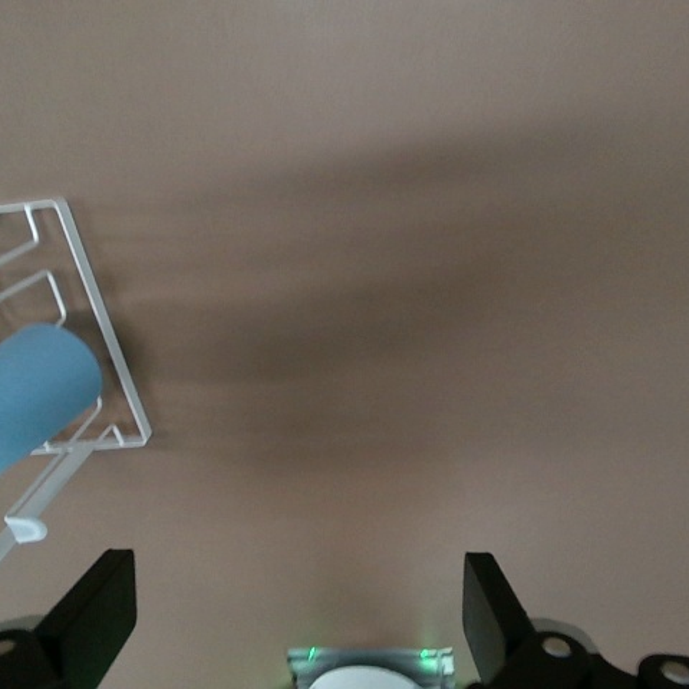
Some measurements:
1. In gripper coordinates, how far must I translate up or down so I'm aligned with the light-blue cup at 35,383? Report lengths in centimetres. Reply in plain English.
The gripper's vertical error to the light-blue cup at 35,383, expressed in its own frame, is 2.0 centimetres up.
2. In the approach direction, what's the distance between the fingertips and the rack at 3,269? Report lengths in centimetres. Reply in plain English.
Counting only the direction the gripper points, the rack at 3,269 is ahead of the jaw tips by 30.3 centimetres.
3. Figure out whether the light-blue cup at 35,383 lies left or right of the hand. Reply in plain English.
The light-blue cup at 35,383 is positioned to the gripper's left.
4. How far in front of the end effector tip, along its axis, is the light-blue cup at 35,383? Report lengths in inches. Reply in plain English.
In the gripper's forward direction, the gap from the tips to the light-blue cup at 35,383 measures 8.7 inches.
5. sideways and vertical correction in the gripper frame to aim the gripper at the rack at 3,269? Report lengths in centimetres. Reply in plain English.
In the tool frame, pointing the fingers straight at the rack at 3,269 calls for a shift of 26.7 centimetres left and 10.4 centimetres up.
